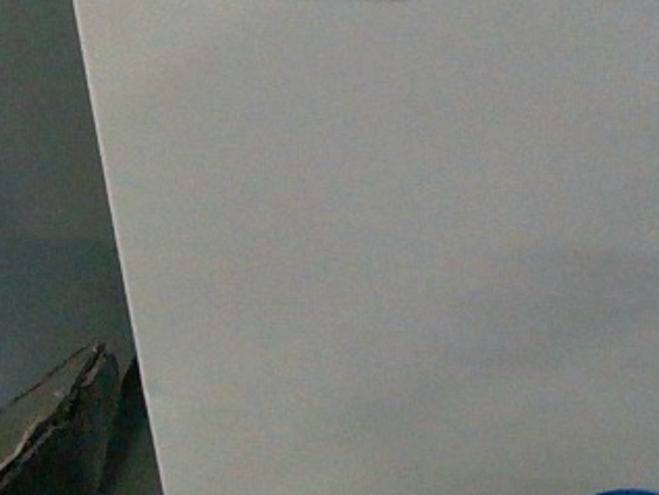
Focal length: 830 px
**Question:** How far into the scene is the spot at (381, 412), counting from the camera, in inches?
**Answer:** roughly 12.3 in

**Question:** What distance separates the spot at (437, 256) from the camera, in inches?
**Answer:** roughly 10.6 in

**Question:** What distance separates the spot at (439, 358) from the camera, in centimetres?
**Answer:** roughly 29.3 cm

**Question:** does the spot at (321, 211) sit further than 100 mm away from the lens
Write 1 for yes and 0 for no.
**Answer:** 1

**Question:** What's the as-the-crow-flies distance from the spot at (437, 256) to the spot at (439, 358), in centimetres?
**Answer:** roughly 4.3 cm

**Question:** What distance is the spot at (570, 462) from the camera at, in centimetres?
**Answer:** roughly 30.8 cm

